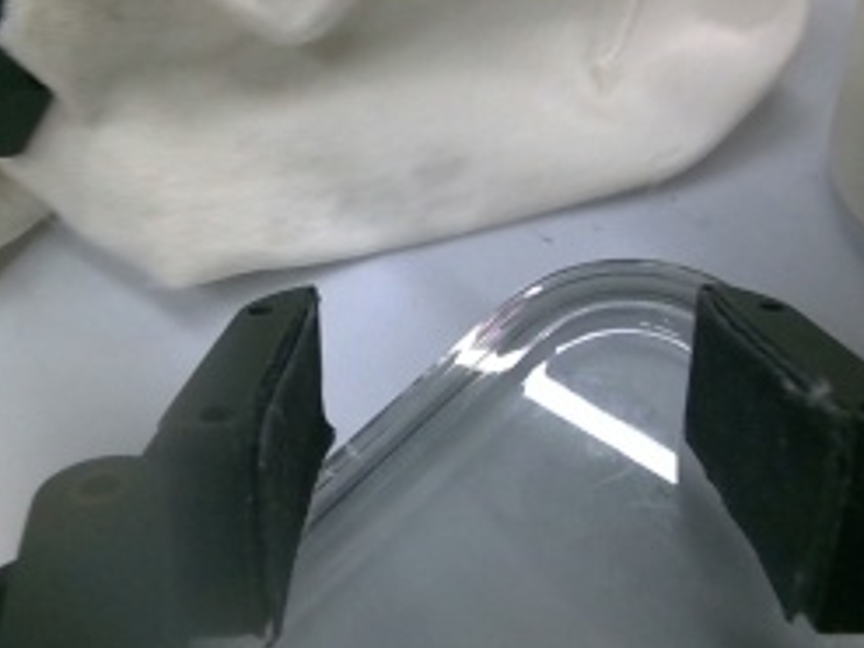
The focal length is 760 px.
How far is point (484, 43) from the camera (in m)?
0.156
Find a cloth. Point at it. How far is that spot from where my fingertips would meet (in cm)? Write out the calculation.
Where the fingertips would meet: at (499, 340), depth ≈ 11.2 cm
Cloth: at (362, 78), depth ≈ 15.6 cm
Ahead = object depth - fingertip depth = 15.6 - 11.2 = 4.4 cm
Right of the fingertips ≈ -2.5 cm
Down from the fingertips ≈ -5.1 cm
Total distance = √(ahead² + right² + down²) = √(4.4² + (-2.5)² + (-5.1)²) = 7.2 cm
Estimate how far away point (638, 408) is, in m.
0.127
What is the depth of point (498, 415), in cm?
13.1
